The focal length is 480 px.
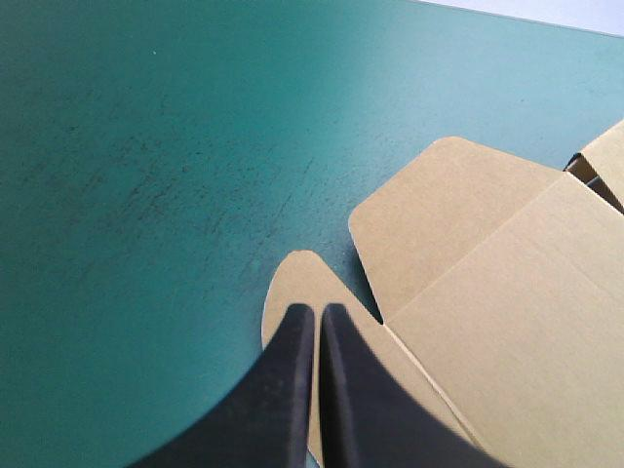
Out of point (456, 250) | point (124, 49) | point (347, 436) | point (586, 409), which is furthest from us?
point (124, 49)

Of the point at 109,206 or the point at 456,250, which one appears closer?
the point at 456,250

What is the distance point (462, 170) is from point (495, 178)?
29mm

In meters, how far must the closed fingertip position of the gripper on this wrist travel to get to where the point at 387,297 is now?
0.265

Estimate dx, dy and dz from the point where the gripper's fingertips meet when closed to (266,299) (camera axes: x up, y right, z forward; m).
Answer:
(-0.045, -0.040, 0.296)

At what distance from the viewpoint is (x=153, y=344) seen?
40.6 cm

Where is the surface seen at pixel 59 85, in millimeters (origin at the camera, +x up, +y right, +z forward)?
(152, -301, 584)

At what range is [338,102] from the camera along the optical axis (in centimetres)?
55.0

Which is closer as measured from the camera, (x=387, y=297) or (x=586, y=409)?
(x=586, y=409)

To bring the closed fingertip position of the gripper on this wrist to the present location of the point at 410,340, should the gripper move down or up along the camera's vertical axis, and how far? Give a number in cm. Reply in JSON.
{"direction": "down", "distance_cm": 6.4}

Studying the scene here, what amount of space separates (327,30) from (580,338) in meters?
0.459

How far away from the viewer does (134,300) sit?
428 mm

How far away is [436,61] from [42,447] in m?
0.544

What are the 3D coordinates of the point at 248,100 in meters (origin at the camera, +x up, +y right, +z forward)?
(0.128, -0.073, 0.559)

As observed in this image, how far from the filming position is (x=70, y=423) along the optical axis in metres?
0.373

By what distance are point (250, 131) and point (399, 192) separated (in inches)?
7.73

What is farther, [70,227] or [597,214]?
[70,227]

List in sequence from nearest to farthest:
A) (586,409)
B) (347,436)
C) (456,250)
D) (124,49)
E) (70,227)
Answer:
(347,436) → (586,409) → (456,250) → (70,227) → (124,49)

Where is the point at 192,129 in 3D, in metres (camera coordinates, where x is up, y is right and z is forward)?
(0.092, -0.132, 0.538)

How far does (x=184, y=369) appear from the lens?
0.394 metres

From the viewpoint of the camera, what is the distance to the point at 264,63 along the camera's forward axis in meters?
0.591

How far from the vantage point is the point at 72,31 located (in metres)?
0.639

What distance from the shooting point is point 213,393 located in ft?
1.257

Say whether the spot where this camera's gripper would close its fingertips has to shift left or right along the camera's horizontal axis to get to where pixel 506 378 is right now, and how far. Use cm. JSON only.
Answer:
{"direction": "right", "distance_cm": 13.3}

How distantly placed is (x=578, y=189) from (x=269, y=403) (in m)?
0.351

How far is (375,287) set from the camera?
15.19 inches

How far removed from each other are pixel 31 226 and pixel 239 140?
8.69 inches
